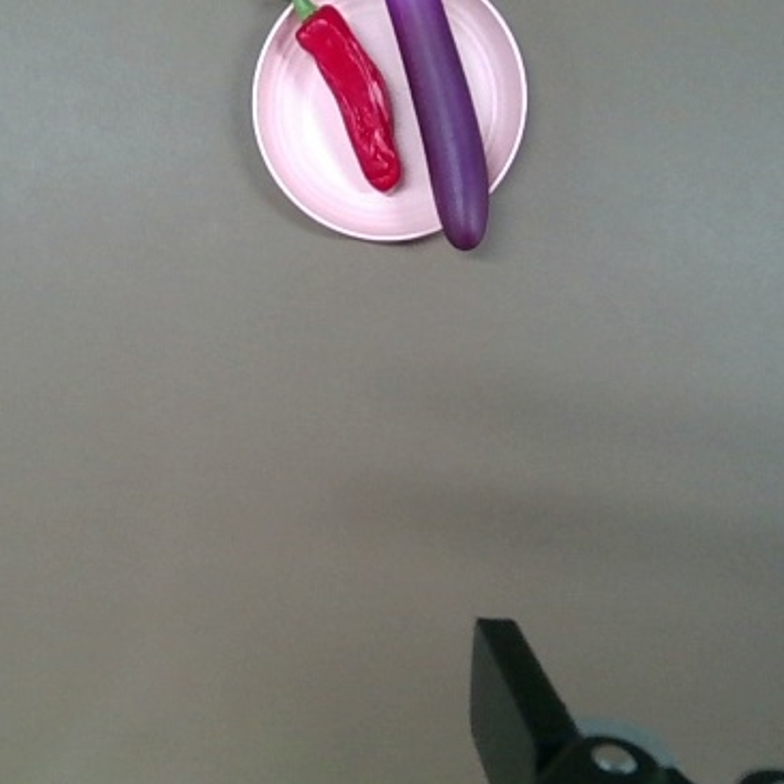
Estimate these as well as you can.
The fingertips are 49 cm off the table.
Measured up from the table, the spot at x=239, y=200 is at 0 cm.
